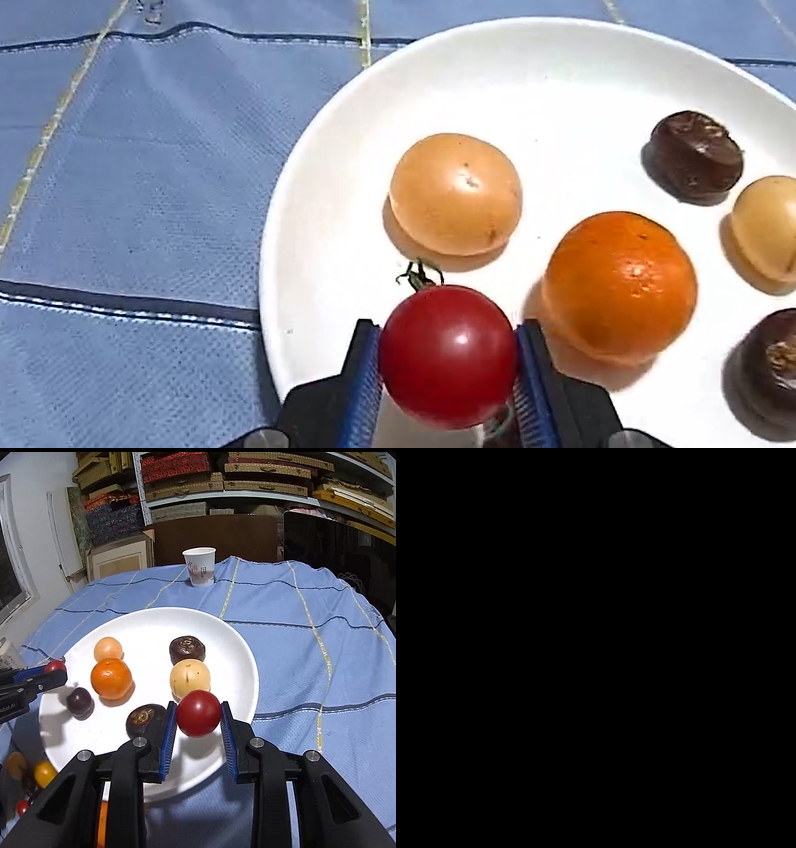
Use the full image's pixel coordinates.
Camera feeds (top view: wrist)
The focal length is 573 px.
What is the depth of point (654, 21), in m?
0.343
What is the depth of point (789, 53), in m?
0.344
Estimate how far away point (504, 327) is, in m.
0.112
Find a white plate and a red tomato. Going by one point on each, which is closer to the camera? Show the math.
White plate: at (547, 69), depth ≈ 24.8 cm
Red tomato: at (449, 357), depth ≈ 10.5 cm
Compare the depths: 10.5 < 24.8
Answer: red tomato
